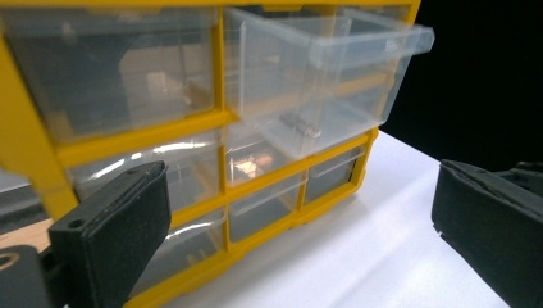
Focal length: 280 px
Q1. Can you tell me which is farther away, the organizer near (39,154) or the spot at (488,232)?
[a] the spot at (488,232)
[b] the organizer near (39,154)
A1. b

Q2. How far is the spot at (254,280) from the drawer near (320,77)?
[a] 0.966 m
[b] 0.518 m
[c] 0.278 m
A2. c

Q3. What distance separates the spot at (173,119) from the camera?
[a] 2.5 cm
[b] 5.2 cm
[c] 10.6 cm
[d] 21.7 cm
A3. d

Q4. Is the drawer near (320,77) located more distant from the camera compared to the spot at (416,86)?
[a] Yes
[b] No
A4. b

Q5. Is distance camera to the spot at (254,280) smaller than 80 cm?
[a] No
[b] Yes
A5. b

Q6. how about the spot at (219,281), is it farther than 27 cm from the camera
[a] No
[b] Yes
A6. b

